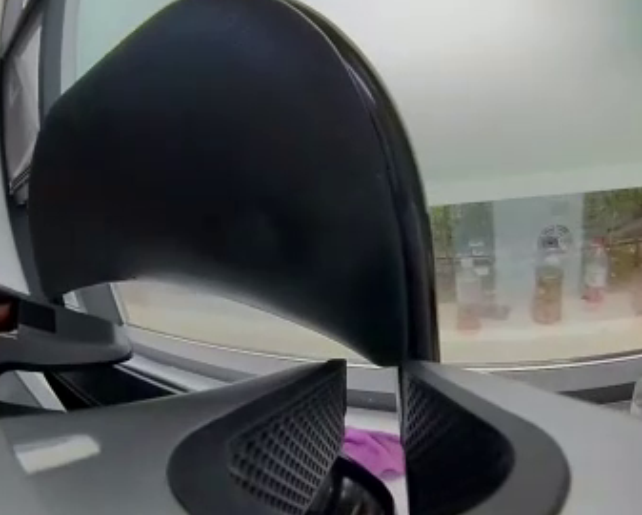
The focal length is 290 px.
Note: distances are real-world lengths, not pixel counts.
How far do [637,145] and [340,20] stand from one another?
1.743ft

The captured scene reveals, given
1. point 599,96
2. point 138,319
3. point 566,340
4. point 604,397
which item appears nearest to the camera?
point 599,96

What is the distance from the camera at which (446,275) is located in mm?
493

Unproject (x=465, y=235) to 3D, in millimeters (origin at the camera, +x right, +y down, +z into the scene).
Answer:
(249, -35, 455)

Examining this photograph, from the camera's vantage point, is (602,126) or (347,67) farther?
(602,126)

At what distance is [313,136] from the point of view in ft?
0.34

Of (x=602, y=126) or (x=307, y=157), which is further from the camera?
(x=602, y=126)

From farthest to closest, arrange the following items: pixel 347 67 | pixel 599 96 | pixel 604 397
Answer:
pixel 604 397 > pixel 599 96 > pixel 347 67

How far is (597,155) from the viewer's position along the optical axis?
0.969 feet

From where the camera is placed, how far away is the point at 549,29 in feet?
0.86

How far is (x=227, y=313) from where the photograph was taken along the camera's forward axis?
2.493ft

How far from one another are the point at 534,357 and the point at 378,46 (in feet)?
2.09

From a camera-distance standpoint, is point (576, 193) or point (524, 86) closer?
point (524, 86)

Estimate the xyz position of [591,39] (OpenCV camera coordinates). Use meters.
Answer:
(0.390, -0.322, 0.236)

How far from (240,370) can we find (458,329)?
491 millimetres

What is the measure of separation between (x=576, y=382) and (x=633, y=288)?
0.21m

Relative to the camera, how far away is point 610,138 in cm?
27.7

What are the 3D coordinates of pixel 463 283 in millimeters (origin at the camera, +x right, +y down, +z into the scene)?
(257, 51, 483)

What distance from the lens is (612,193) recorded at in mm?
321

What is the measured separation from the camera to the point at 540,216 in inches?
15.33

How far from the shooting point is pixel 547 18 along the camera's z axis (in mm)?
256

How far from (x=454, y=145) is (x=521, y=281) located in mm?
272

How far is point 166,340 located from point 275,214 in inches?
35.71
